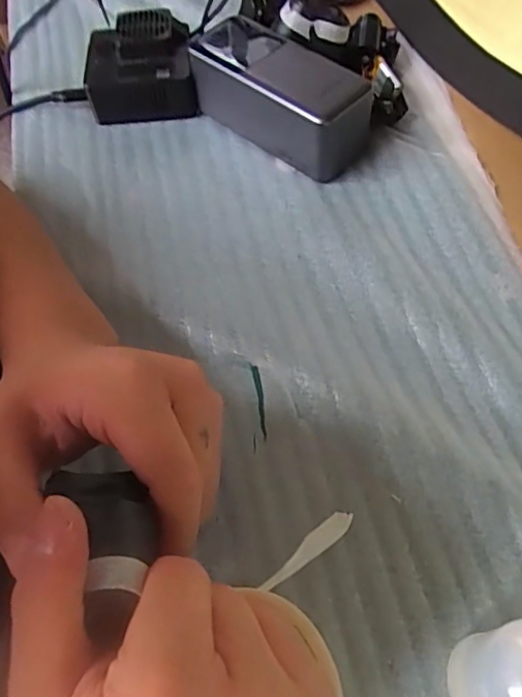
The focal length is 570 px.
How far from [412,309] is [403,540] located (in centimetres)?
13.2

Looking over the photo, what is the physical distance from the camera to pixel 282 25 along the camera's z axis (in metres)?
0.42

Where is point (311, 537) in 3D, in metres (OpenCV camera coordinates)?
(0.024, 0.088, 0.264)

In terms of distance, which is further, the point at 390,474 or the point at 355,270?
the point at 355,270

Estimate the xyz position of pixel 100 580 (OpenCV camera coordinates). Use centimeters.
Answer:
(-4.5, 6.6, 16.0)

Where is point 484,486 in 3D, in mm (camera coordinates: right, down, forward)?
(108, 67, 272)

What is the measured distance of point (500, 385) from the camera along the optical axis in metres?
0.30

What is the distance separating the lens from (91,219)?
0.40 m

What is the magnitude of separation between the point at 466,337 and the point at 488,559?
4.74 inches

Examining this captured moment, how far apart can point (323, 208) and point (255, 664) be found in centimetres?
29.4

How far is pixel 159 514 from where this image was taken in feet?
0.61

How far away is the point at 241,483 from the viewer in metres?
0.28

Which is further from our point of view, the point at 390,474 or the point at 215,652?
the point at 390,474

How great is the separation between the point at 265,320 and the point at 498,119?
0.24 m

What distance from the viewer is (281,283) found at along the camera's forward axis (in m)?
0.35

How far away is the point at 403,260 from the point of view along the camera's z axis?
35.4 cm

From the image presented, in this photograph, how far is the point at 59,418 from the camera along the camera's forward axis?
20.6 cm

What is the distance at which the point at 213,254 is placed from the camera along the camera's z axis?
366 mm

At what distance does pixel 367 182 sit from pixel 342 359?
0.481 feet

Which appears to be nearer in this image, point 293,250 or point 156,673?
point 156,673

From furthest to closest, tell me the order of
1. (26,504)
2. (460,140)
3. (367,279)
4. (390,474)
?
(460,140) > (367,279) > (390,474) > (26,504)

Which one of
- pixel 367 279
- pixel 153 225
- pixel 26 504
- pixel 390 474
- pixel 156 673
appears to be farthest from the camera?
pixel 153 225
